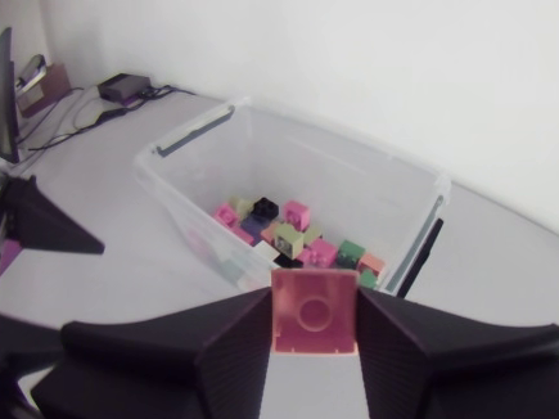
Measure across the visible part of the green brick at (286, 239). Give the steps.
Actual span ≈ 4.0 cm
Opposite edges: (275, 229), (300, 251)
Span in pixels = sqrt((300 - 275)^2 + (251 - 229)^2) = 33 px
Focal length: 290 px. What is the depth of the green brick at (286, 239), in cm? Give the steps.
Depth = focal length * actual span / span in pixels = 290 * 4.0 / 33 = 35.2 cm
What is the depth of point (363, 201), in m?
0.342
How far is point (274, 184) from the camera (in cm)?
41.3
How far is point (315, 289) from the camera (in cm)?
10.1
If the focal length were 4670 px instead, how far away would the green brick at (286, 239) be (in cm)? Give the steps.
Depth = focal length * actual span / span in pixels = 4670 * 4.0 / 33 = 566.1 cm
